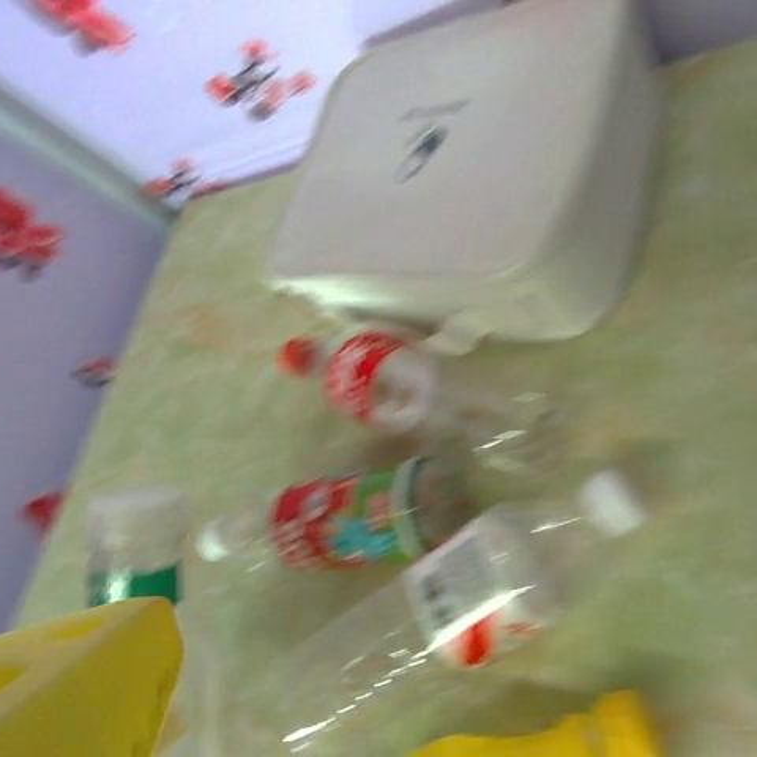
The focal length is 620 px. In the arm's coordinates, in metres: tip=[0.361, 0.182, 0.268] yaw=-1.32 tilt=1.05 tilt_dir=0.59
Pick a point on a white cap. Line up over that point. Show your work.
White cap: at (609, 503)
Going straight down, the gripper lands at: (749, 685)
Gap right in the image ≈ -0.039 m
Gap up in the image ≈ 0.082 m
Image right, in the arm's axes = (cos(yaw), sin(yaw)) = (cos(-1.32), sin(-1.32)) = (0.248, -0.969)
Image up, in the arm's axes = (-sin(yaw), cos(yaw)) = (0.969, 0.248)
Move = gap right × image right + gap up × image up = -0.039 × (0.248, -0.969) + 0.082 × (0.969, 0.248) = (0.070, 0.058) m
Goal = tip + move = (0.361, 0.182) + (0.070, 0.058) = (0.431, 0.240) m
Length of the move = √(0.070² + 0.058²) = 0.091 m
Lined up before the move (within 0.02 m)? 0.091 ≥ 0.02, so no
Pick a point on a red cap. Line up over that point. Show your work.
Red cap: at (298, 355)
Going straight down, the gripper lands at: (749, 685)
Gap right in the image ≈ -0.263 m
Gap up in the image ≈ 0.241 m
Image right, in the arm's axes = (cos(yaw), sin(yaw)) = (cos(-1.32), sin(-1.32)) = (0.248, -0.969)
Image up, in the arm's axes = (-sin(yaw), cos(yaw)) = (0.969, 0.248)
Move = gap right × image right + gap up × image up = -0.263 × (0.248, -0.969) + 0.241 × (0.969, 0.248) = (0.168, 0.315) m
Goal = tip + move = (0.361, 0.182) + (0.168, 0.315) = (0.529, 0.497) m
Length of the move = √(0.168² + 0.315²) = 0.357 m
Lined up before the move (within 0.02 m)? 0.357 ≥ 0.02, so no
